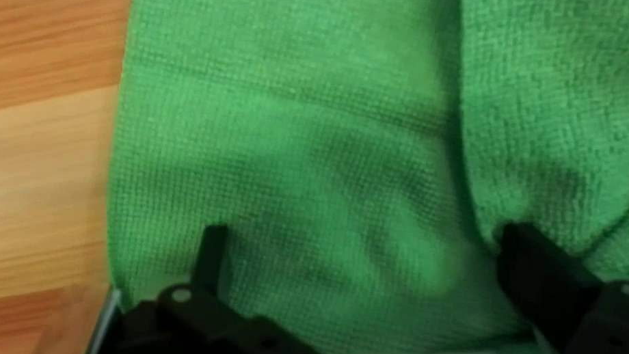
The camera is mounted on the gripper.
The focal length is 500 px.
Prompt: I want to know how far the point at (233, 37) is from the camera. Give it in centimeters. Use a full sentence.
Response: The z-distance from the camera to the point at (233, 37) is 14.3 centimeters.

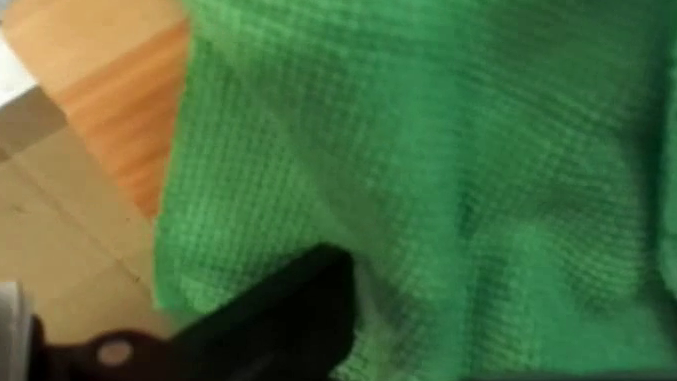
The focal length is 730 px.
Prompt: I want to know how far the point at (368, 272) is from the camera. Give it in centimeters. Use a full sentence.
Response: The z-distance from the camera to the point at (368, 272) is 12.1 centimeters.

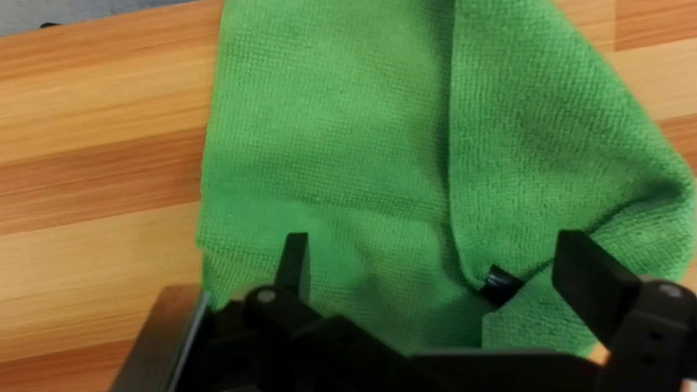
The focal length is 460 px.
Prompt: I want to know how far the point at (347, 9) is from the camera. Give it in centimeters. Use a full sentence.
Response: The z-distance from the camera to the point at (347, 9) is 16.5 centimeters.

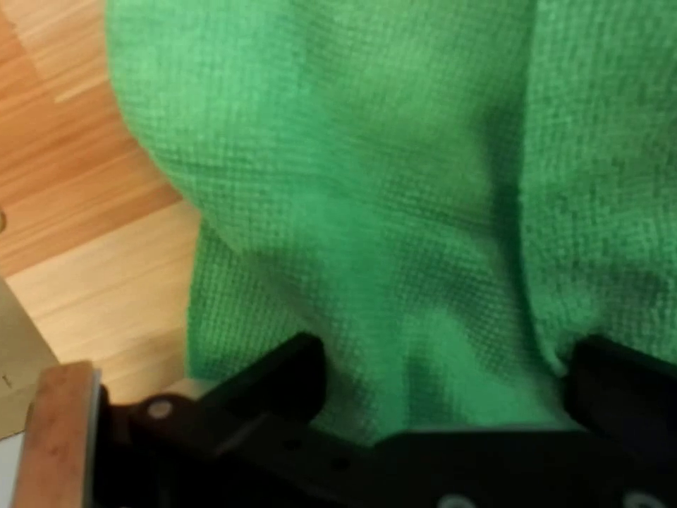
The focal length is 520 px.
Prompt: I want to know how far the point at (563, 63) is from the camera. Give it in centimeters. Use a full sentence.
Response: The z-distance from the camera to the point at (563, 63) is 10.3 centimeters.

